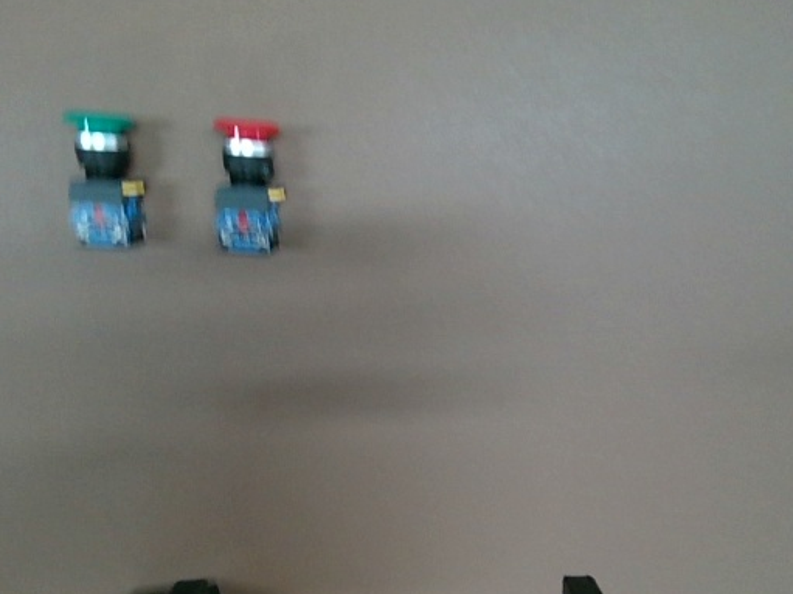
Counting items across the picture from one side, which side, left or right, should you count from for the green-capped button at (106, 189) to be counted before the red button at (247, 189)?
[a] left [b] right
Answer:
a
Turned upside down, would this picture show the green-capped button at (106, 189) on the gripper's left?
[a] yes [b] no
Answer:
b
